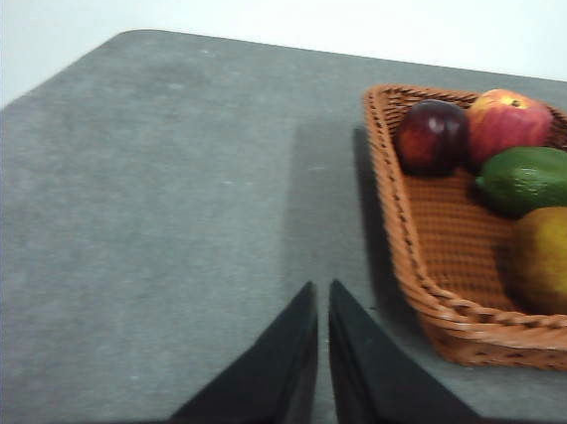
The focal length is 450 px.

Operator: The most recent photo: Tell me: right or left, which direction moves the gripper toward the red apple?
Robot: Right
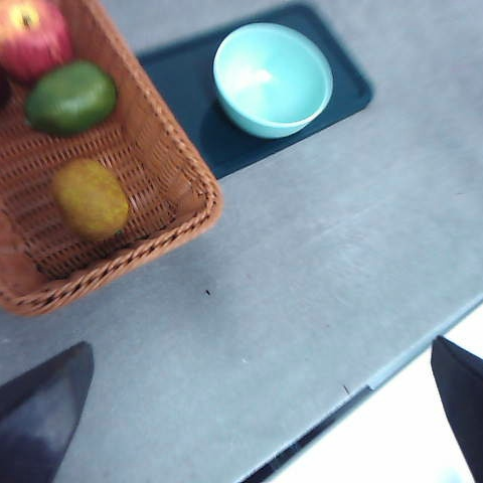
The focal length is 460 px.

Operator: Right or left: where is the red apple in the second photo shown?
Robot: Left
